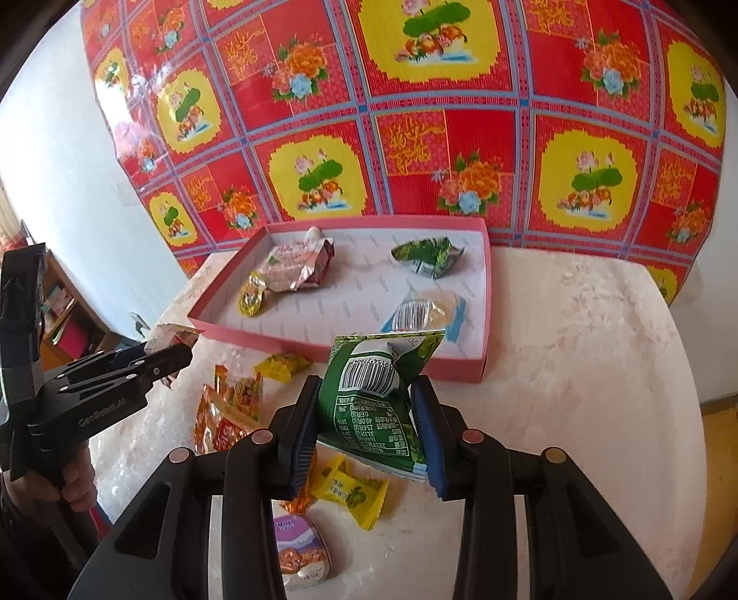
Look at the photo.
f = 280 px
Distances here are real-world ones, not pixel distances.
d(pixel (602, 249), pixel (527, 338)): 17.5 centimeters
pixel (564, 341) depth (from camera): 18.3 centimeters
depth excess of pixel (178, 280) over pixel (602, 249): 28.7 centimeters
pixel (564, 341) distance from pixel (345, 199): 25.7 centimeters
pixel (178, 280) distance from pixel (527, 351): 64.7 centimeters
